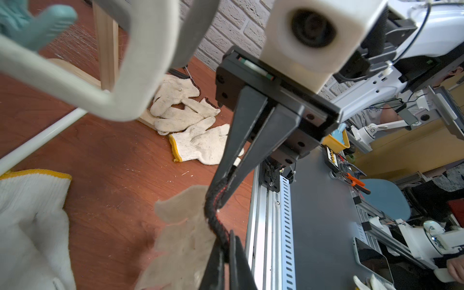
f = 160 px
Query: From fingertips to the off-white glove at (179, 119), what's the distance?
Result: 34.8 cm.
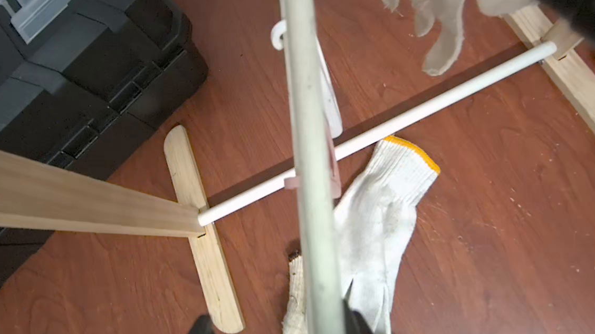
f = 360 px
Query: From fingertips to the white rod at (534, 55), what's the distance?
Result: 40.2 cm.
